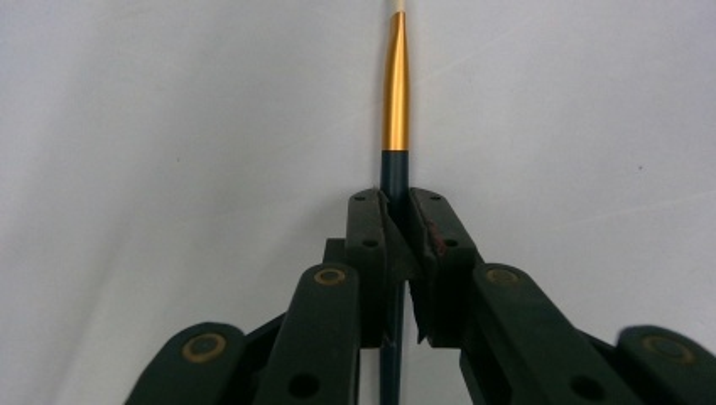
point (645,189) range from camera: 10.8 centimetres.
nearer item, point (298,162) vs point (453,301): Point (453,301).
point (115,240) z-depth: 11.0 centimetres.
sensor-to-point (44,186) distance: 10.8 centimetres.
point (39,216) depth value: 10.9 centimetres.
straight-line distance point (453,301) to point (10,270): 13.1 centimetres.
